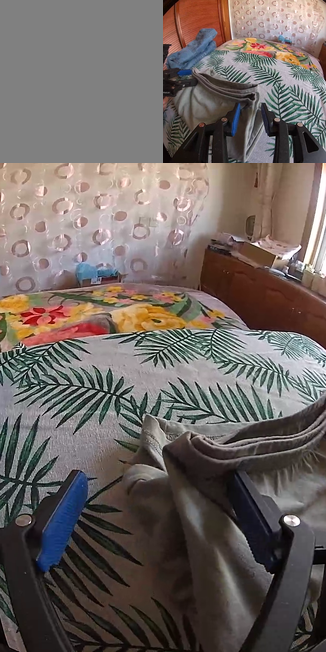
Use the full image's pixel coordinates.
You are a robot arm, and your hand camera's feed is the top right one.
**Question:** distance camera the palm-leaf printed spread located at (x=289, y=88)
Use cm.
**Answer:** ~19 cm

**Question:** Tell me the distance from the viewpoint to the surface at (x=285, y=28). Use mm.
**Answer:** ~1311 mm

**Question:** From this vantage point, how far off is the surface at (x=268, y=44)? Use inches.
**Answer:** ~41 in

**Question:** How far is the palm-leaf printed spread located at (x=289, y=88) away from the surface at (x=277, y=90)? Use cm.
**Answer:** ~4 cm

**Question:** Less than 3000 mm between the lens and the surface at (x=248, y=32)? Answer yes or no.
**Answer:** Yes

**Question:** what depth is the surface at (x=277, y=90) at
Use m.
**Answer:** ~0.18 m

